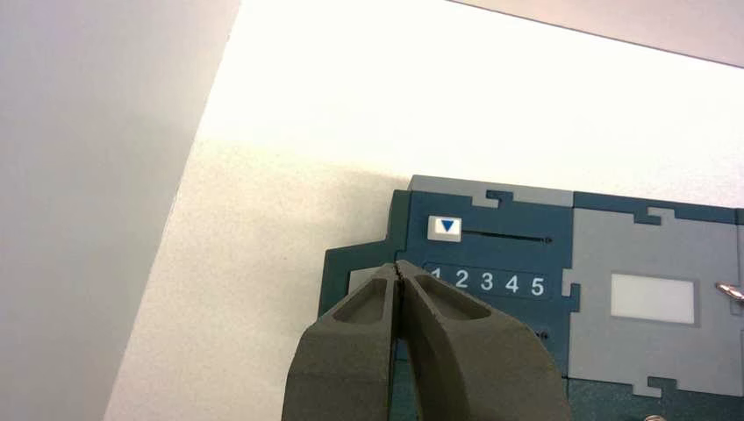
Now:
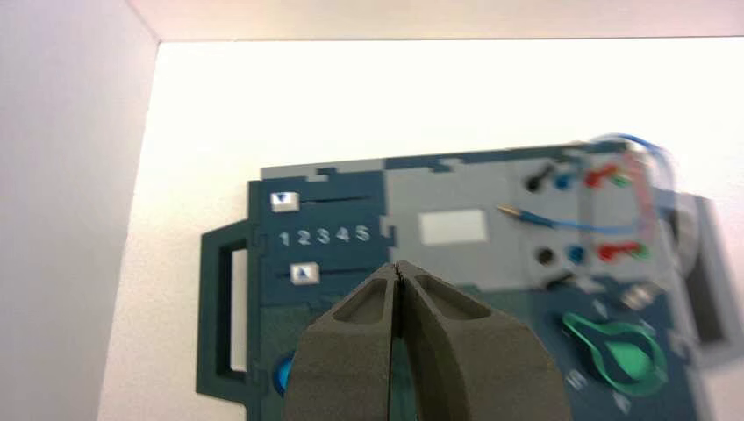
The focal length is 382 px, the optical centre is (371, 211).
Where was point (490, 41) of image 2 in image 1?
[657, 56]
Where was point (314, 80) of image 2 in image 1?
[437, 53]
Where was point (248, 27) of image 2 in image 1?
out of view
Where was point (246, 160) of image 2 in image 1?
[339, 132]
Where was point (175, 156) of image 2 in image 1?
[254, 107]
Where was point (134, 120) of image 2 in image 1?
[216, 52]
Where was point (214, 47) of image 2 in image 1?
out of view
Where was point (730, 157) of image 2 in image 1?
out of view
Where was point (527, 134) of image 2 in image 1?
[678, 181]
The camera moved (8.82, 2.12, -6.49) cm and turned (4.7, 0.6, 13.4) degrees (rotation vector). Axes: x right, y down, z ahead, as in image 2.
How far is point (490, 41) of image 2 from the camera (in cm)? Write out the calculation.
Match in image 1: (657, 56)
Lens distortion: small
Without the rotation = (657, 56) rotated by (-4.7, -0.6, -13.4) degrees = (603, 34)
Shift in x = 603 - 490 = 113 px
Pixels from centre = 603 - 371 = 232 px
Depth = (focal length * move right - pixels from centre * move ahead) / shift = (382 * 8.82 - 232 * (-6.49)) / 113 = (3369.24 - (-1505.68)) / 113 = 4874.92 / 113 = 43.1 cm
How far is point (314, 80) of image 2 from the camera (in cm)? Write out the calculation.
Match in image 1: (437, 53)
Lens distortion: small
Without the rotation = (437, 53) rotated by (-4.7, -0.6, -13.4) degrees = (397, 78)
Shift in x = 397 - 314 = 83 px
Pixels from centre = 397 - 371 = 26 px
Depth = (focal length * move right - pixels from centre * move ahead) / shift = (382 * 8.82 - 26 * (-6.49)) / 83 = (3369.24 - (-168.74)) / 83 = 3537.98 / 83 = 42.6 cm
